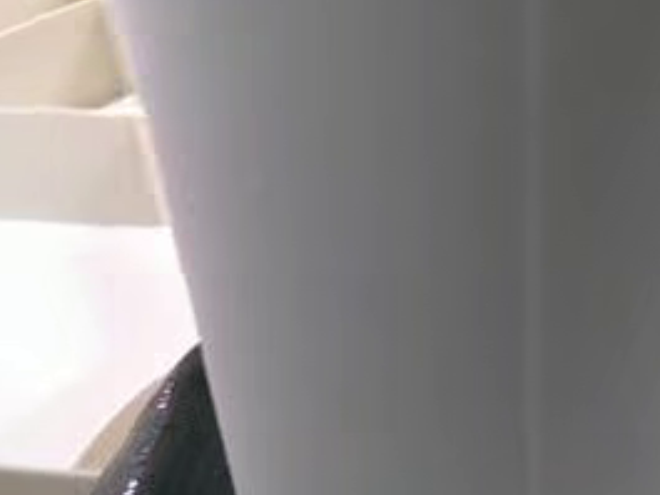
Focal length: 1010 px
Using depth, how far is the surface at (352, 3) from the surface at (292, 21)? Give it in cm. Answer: I'd say 0.3 centimeters.
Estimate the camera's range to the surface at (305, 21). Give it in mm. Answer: 42 millimeters.
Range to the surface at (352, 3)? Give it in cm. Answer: Looks like 4.1 centimeters.
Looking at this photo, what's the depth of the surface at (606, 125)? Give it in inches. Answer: That's 1.6 inches.
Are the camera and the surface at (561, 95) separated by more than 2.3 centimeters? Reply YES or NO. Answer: YES.
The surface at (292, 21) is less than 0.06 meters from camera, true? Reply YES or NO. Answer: YES.
